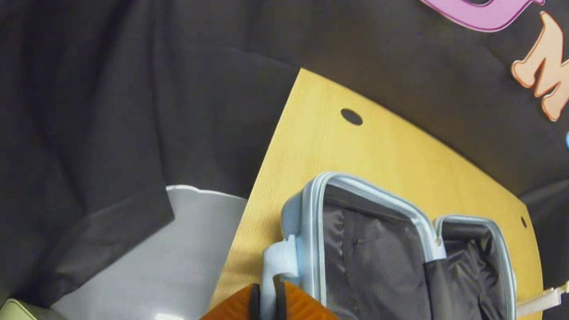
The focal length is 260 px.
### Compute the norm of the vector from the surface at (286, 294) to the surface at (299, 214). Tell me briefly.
Close to 10.2 centimetres.

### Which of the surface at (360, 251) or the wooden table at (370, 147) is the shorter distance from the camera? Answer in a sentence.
It's the surface at (360, 251).

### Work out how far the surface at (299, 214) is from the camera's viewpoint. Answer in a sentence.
It's about 21.6 centimetres away.

